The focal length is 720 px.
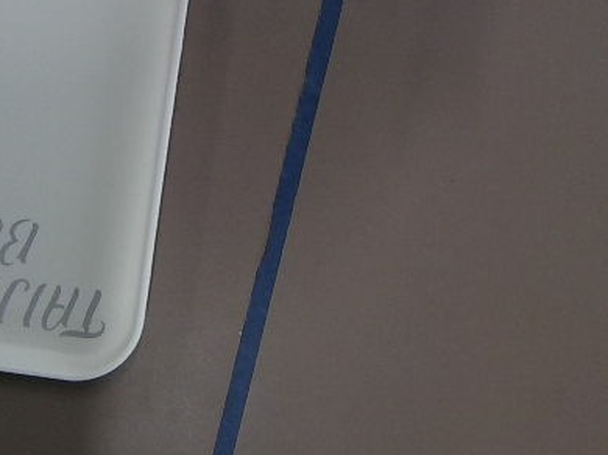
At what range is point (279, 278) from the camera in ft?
1.19

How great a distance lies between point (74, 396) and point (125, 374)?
0.03 m

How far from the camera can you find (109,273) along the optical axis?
35.0cm

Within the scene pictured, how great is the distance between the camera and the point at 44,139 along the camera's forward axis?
0.34 meters

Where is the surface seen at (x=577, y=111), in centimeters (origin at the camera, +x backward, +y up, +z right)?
(-37.0, 5.8, 13.5)

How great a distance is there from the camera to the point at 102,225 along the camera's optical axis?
0.35 m

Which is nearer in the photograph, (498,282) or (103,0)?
(103,0)

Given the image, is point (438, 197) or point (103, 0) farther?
point (438, 197)

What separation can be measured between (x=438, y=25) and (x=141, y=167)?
0.529 feet

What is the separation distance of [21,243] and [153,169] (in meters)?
0.07

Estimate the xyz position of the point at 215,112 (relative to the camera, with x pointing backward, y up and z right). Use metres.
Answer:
(-0.347, 0.056, -0.043)

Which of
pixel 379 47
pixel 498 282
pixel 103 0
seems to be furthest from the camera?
pixel 498 282

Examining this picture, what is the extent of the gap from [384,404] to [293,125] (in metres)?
0.15

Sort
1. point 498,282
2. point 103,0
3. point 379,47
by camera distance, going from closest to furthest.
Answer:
point 103,0, point 379,47, point 498,282

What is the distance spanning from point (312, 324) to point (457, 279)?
0.08 meters

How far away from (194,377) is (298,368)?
0.05 m

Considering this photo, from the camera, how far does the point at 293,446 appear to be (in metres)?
0.38

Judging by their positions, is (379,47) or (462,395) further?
(462,395)

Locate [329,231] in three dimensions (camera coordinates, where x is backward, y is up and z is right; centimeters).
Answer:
(-36.3, -0.2, 1.3)

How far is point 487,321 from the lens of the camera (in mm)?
378

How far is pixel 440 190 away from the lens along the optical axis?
1.203 feet

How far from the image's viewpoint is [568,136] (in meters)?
0.37

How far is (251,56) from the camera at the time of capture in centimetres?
34.6
